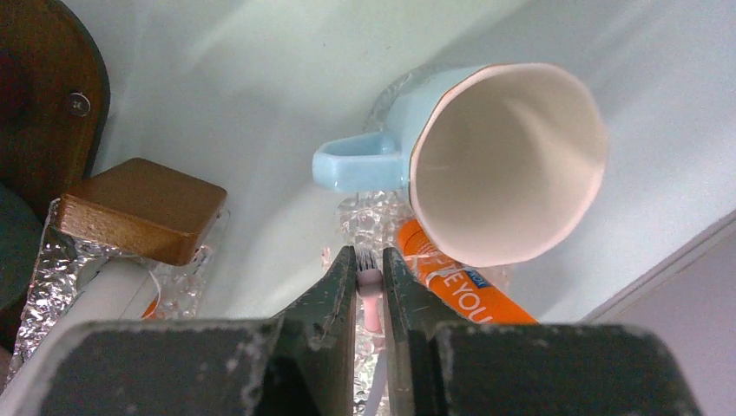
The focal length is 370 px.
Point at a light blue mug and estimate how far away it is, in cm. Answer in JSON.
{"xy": [489, 145], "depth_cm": 21.3}
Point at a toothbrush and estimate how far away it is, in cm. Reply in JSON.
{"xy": [369, 281], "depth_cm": 13.2}
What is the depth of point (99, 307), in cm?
16.0
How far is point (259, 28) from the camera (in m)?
0.22
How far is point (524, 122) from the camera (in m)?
0.17
